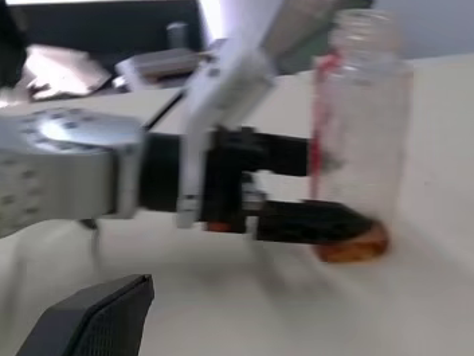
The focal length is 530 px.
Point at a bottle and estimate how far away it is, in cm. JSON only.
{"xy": [363, 82], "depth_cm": 30.3}
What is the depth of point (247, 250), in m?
0.38
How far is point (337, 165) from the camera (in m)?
0.34
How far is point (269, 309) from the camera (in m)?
0.33
